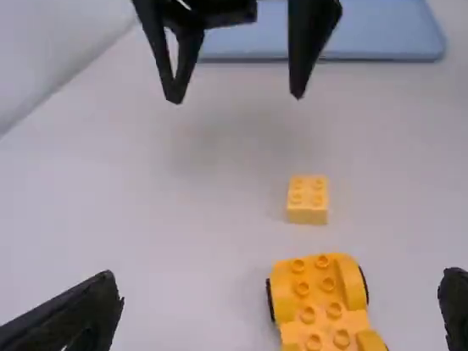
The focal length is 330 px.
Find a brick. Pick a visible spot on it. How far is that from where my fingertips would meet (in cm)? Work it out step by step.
Where the fingertips would meet: pixel (280, 287), depth ≈ 9.5 cm
Brick: pixel (307, 200), depth ≈ 26.0 cm
Forward = object depth - fingertip depth = 26.0 - 9.5 = 16.5 cm
Right of the fingertips ≈ 2.2 cm
Down from the fingertips ≈ -0.9 cm
Distance = sqrt(forward^2 + right^2 + down^2) = sqrt(16.5^2 + 2.2^2 + (-0.9)^2) = 16.7 cm
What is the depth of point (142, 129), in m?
0.38
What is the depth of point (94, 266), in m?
0.25
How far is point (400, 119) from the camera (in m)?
0.36
